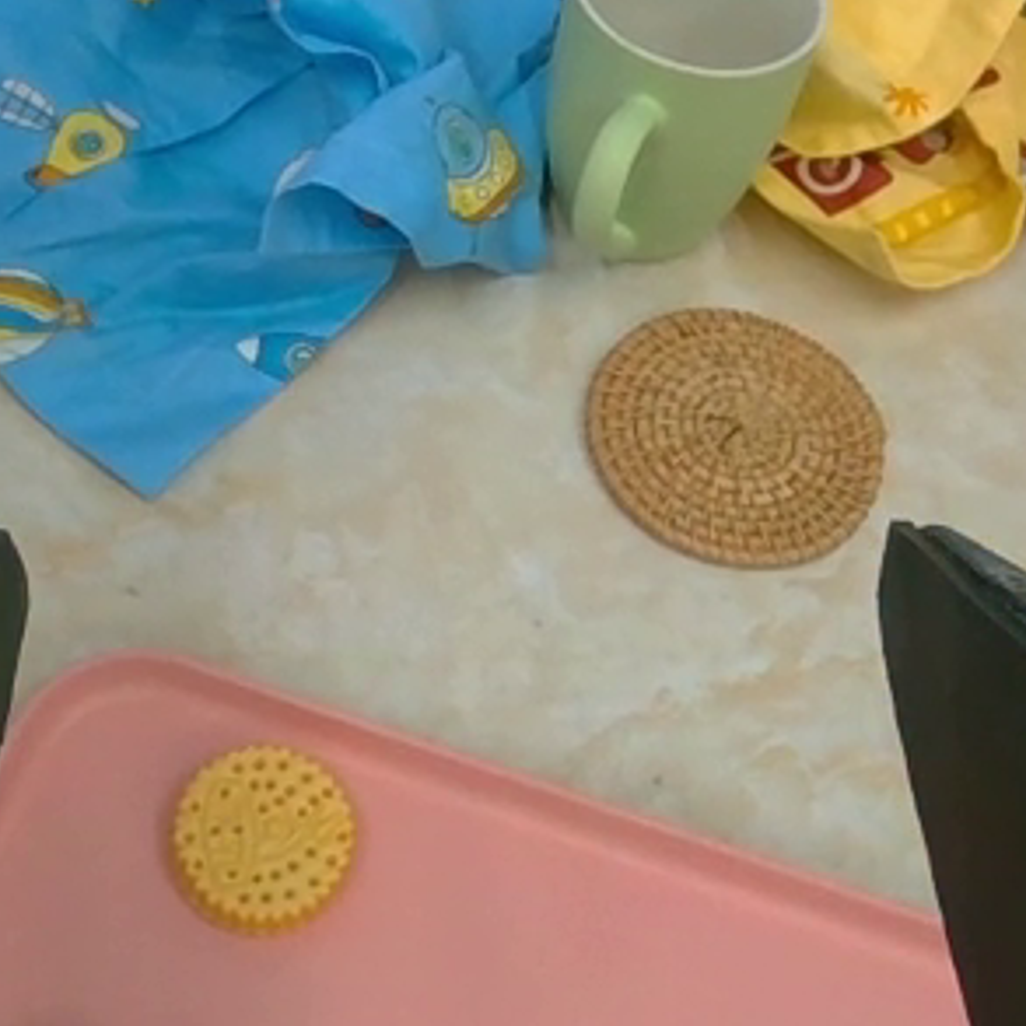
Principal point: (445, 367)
### Could you estimate the x, y, z coordinates of the round orange toy pastry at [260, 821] relative to the camera? I'd like them in centimeters, and the axes are x forward, y left, z up.
(39.2, 4.8, -11.7)

